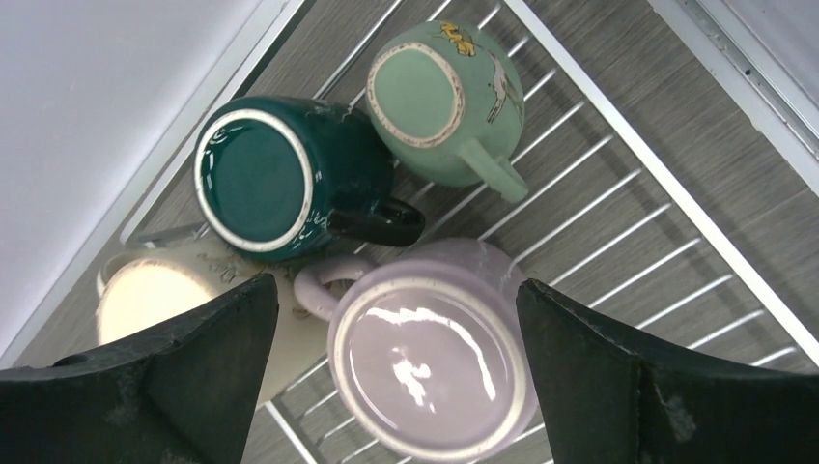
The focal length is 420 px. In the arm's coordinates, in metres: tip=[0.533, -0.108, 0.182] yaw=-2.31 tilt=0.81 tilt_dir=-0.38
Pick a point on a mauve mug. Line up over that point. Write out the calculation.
Mauve mug: at (431, 366)
Where the gripper would land: (423, 270)
Gap right in the image ≈ 0.002 m
Gap up in the image ≈ -0.045 m
Image right, in the arm's axes = (cos(yaw), sin(yaw)) = (cos(-2.31), sin(-2.31)) = (-0.674, -0.739)
Image up, in the arm's axes = (-sin(yaw), cos(yaw)) = (0.739, -0.674)
Move = gap right * image right + gap up * image up = 0.002 * (-0.674, -0.739) + (-0.045) * (0.739, -0.674) = (-0.035, 0.029) m
Goal = tip + move = (0.533, -0.108) + (-0.035, 0.029) = (0.498, -0.079) m
Distance to move = sqrt((-0.035)^2 + 0.029^2) = 0.045 m
Already lined up (within 0.02 m)? 0.045 >= 0.02, so no
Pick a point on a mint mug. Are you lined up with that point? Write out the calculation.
Mint mug: at (444, 91)
Where the gripper would land: (423, 270)
Gap right in the image ≈ 0.003 m
Gap up in the image ≈ 0.078 m
Image right, in the arm's axes = (cos(yaw), sin(yaw)) = (cos(-2.31), sin(-2.31)) = (-0.674, -0.739)
Image up, in the arm's axes = (-sin(yaw), cos(yaw)) = (0.739, -0.674)
Move = gap right * image right + gap up * image up = 0.003 * (-0.674, -0.739) + 0.078 * (0.739, -0.674) = (0.056, -0.055) m
Goal = tip + move = (0.533, -0.108) + (0.056, -0.055) = (0.589, -0.163) m
Distance to move = sqrt(0.056^2 + (-0.055)^2) = 0.078 m
Lined up (within 0.02 m)? 0.078 >= 0.02, so no
